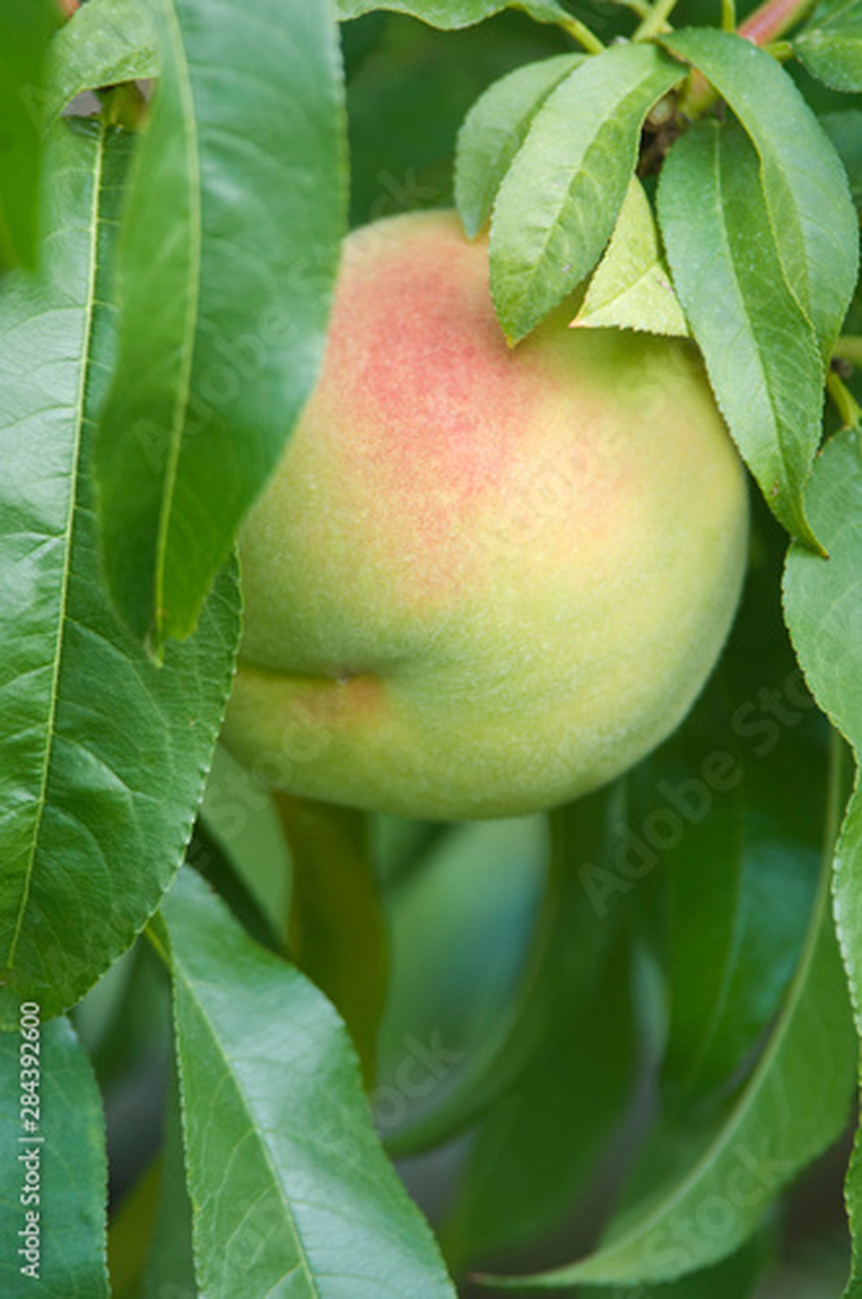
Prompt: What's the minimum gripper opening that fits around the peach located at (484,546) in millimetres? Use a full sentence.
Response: The physical width of the peach located at (484,546) comes out to 67 mm.

